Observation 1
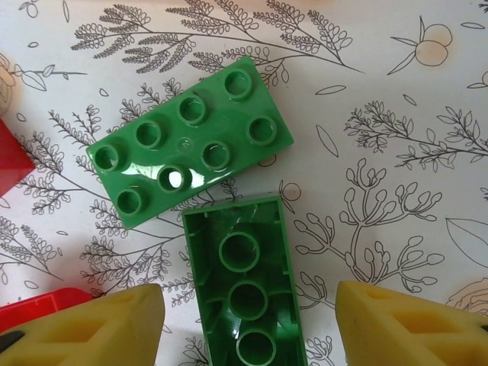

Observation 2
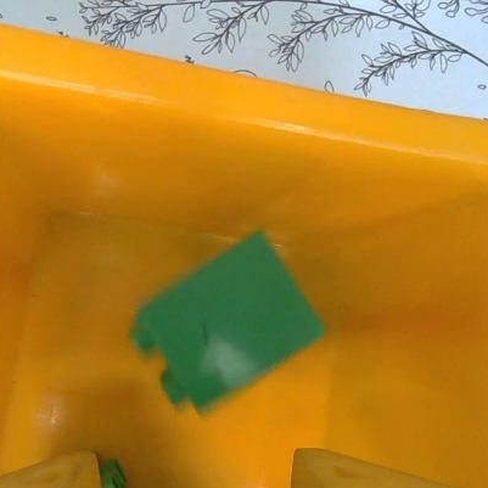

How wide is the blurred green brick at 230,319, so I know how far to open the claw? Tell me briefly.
That'd be about 3.5 cm.
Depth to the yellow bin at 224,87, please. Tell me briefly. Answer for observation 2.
It's 8.0 cm away.
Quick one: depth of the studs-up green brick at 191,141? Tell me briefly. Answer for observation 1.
The camera is 9.5 cm from the studs-up green brick at 191,141.
